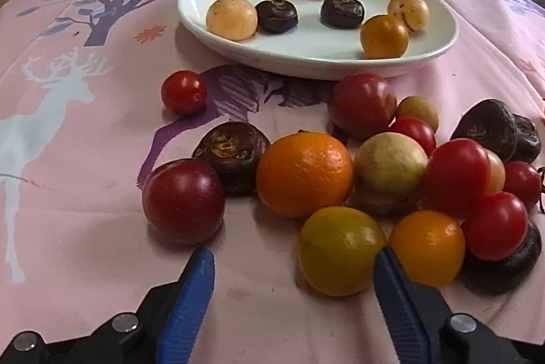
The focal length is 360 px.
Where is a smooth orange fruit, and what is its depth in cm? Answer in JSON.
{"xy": [305, 171], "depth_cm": 15.0}
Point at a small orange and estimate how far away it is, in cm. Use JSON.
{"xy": [385, 38], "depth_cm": 25.2}
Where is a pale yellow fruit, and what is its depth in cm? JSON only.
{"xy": [232, 17], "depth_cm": 26.1}
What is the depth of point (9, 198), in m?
0.164
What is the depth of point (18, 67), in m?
0.265
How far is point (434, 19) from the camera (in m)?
0.303
